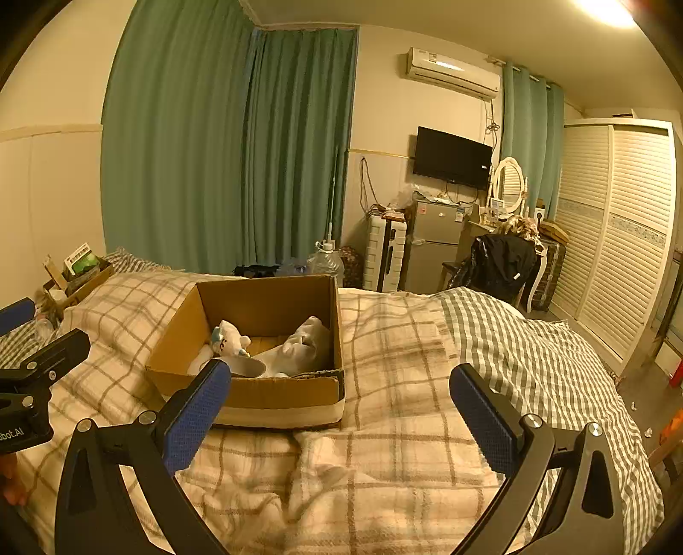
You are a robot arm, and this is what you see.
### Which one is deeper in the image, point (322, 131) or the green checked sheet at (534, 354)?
point (322, 131)

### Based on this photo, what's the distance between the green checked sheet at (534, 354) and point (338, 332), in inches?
13.1 inches

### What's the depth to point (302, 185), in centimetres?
216.8 centimetres

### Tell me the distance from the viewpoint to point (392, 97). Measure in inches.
72.2 inches

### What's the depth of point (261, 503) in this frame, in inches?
6.2 inches

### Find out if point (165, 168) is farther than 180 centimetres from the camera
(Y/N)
N

